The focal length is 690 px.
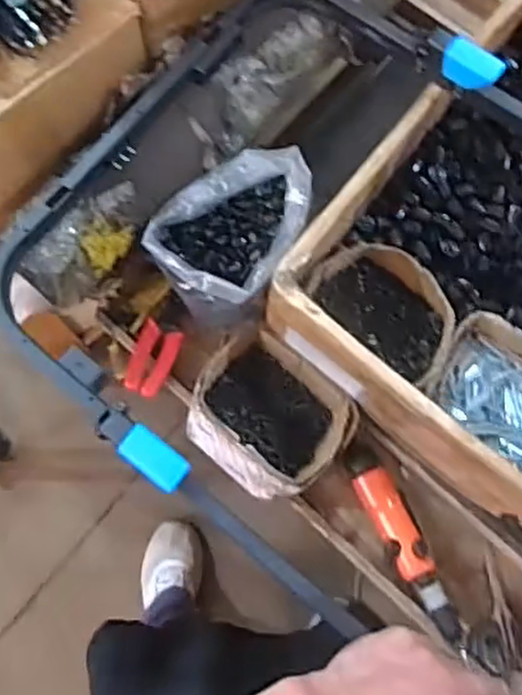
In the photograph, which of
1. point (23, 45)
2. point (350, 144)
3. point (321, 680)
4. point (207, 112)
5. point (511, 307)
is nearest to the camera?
point (321, 680)

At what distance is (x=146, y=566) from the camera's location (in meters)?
1.408

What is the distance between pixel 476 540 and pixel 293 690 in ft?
1.312

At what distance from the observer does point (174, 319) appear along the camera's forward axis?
903 mm

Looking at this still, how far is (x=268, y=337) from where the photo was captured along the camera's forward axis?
2.708 ft

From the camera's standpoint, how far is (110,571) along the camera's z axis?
147.6 centimetres

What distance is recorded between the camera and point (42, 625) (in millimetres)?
1451

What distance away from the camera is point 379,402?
2.331 feet

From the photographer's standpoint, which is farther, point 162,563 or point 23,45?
point 162,563

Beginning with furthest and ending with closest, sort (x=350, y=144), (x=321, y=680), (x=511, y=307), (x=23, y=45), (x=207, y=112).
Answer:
(x=350, y=144)
(x=511, y=307)
(x=207, y=112)
(x=23, y=45)
(x=321, y=680)

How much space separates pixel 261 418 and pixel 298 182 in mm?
282

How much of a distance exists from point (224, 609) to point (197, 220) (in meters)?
0.899

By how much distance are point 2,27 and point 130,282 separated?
362 mm

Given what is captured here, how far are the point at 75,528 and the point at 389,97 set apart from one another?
1.103 m

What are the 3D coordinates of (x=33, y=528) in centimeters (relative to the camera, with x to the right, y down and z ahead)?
(-48.6, 37.5, 153.5)

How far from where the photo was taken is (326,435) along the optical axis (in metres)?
0.823

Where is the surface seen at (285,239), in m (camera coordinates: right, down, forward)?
(0.025, -0.114, 0.714)

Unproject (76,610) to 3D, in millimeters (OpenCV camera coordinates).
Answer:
(-368, 510, 1462)

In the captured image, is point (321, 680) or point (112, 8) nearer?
point (321, 680)

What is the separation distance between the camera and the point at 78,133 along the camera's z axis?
2.439 ft

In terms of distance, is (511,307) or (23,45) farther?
(511,307)

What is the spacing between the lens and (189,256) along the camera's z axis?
74.3 centimetres

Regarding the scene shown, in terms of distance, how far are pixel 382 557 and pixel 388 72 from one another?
2.062 ft
